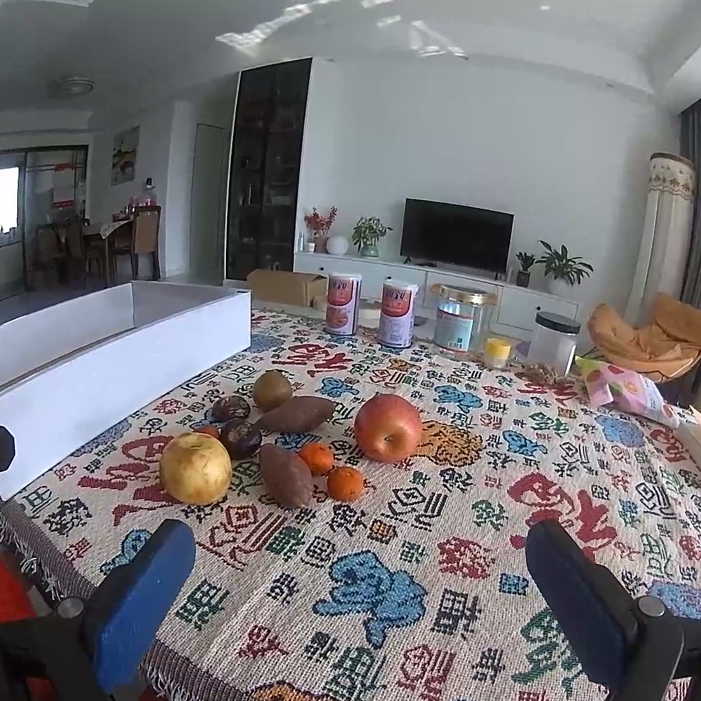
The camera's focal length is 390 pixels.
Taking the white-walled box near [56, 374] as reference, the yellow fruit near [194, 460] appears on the right side in the photo.
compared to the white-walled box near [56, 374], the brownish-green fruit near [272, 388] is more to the right in this shot.
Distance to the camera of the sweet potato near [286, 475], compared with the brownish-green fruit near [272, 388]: closer.
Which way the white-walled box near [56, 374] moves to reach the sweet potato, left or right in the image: right.
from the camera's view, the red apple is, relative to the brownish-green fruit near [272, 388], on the right.
